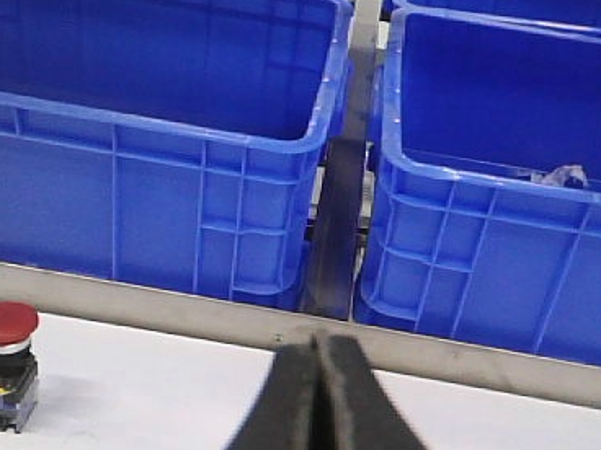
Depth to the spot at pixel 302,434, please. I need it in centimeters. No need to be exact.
It's about 9 centimeters away.

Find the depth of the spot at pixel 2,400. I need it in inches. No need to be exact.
20 inches or so.

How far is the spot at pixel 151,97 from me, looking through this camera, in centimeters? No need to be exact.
86 centimeters, roughly.

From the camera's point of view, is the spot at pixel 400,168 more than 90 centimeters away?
No.

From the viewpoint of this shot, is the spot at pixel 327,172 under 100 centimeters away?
Yes.

